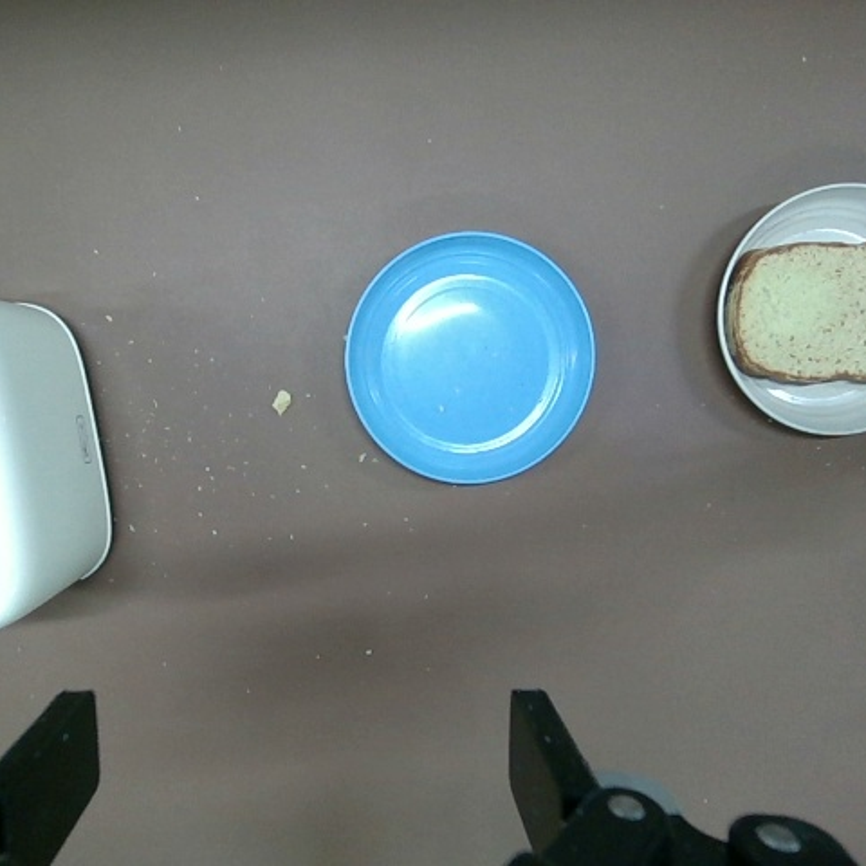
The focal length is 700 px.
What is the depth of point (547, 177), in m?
0.567
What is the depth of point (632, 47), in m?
0.559
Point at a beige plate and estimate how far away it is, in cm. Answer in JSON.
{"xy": [832, 414], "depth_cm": 57.2}
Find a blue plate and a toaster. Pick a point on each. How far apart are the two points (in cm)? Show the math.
Blue plate: pixel (473, 358), depth ~ 57.1 cm
Toaster: pixel (0, 451), depth ~ 42.8 cm
Gap in the image plane ~ 32.4 cm
Depth gap = 57.1 - 42.8 = 14.3 cm
Total distance = sqrt(gap in the image plane**2 + depth gap**2) = sqrt(32.4**2 + 14.3**2) = 35.4 cm
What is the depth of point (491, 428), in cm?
57.6
